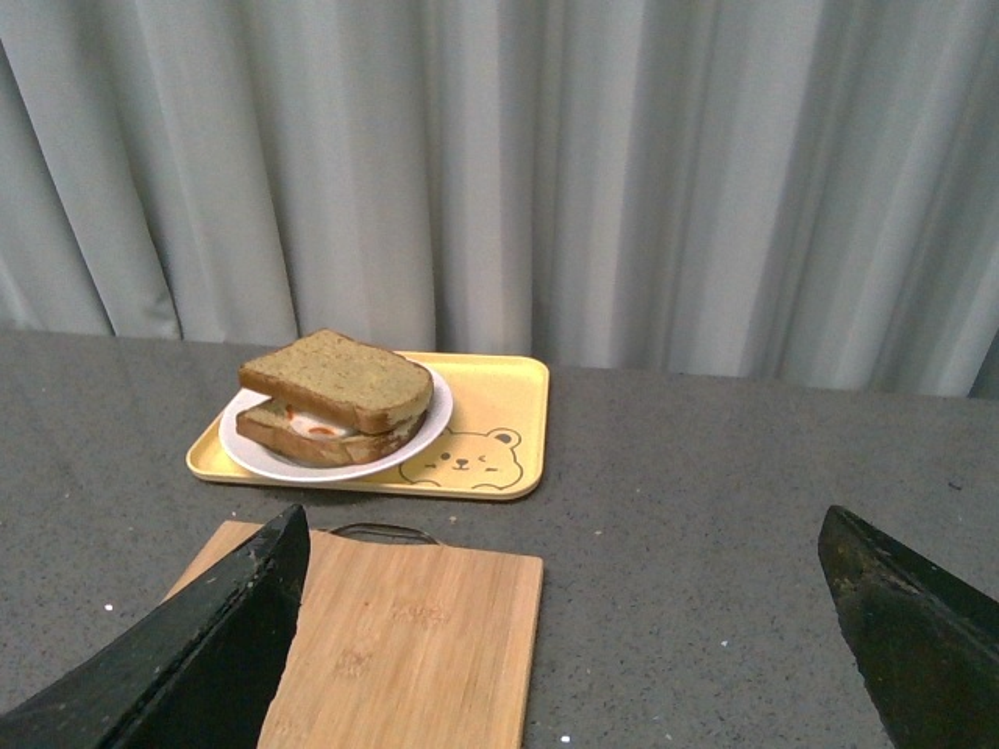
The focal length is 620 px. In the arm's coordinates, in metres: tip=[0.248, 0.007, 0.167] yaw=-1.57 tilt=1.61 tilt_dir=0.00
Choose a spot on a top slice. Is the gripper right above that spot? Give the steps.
Top slice: pixel (351, 383)
Where the gripper would land: below the image
Offset right in the image ≈ -0.139 m
Offset up in the image ≈ 0.385 m
Image right, in the arm's axes = (cos(yaw), sin(yaw)) = (cos(-1.57), sin(-1.57)) = (0.001, -1.000)
Image up, in the arm's axes = (-sin(yaw), cos(yaw)) = (1.000, 0.001)
Move = offset right × image right + offset up × image up = -0.139 × (0.001, -1.000) + 0.385 × (1.000, 0.001) = (0.385, 0.139) m
Goal = tip + move = (0.248, 0.007) + (0.385, 0.139) = (0.633, 0.146) m
Distance to move = √(0.385² + 0.139²) = 0.409 m
Lined up (within 0.02 m)? 0.409 ≥ 0.02, so no
